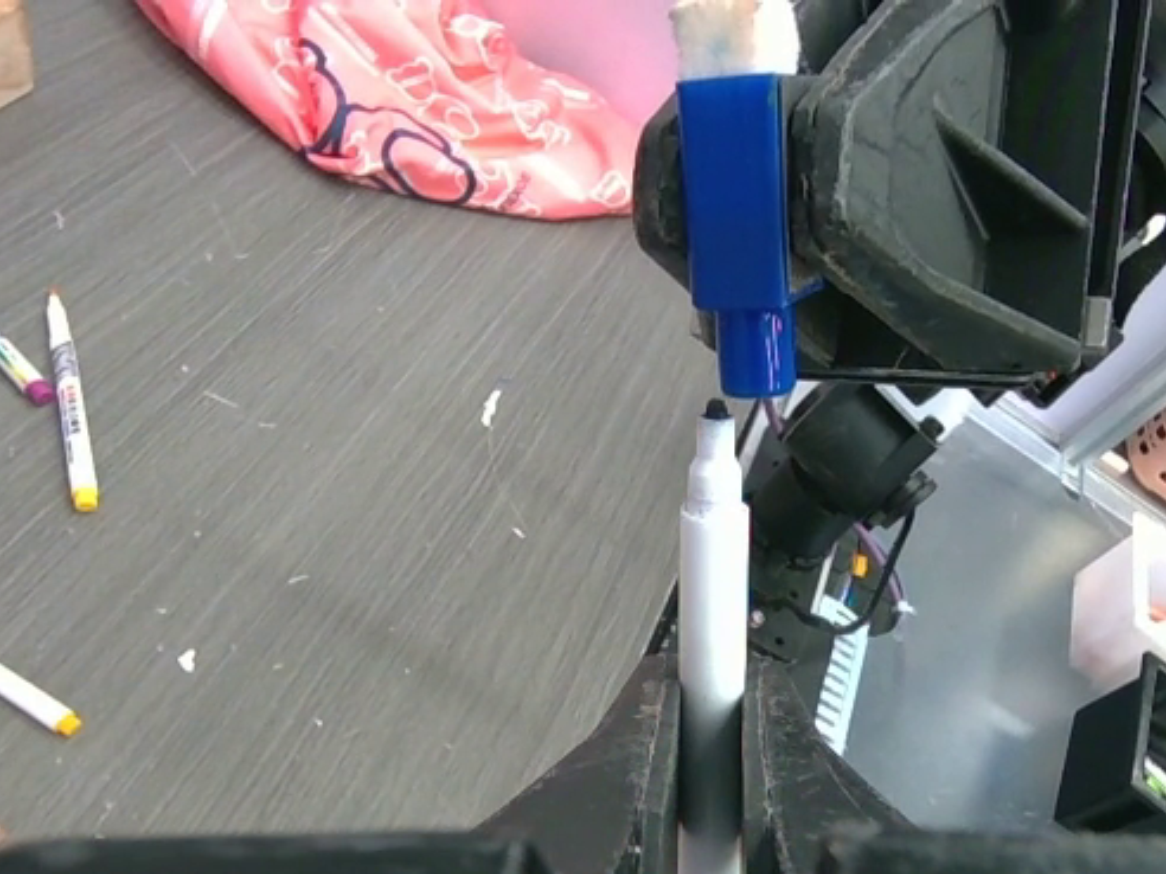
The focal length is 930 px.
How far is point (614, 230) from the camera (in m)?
0.73
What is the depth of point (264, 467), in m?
0.48
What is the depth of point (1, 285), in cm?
46.2
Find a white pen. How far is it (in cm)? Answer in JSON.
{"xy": [65, 361], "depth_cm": 45.0}
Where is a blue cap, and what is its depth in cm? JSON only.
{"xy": [728, 117], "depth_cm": 9.0}
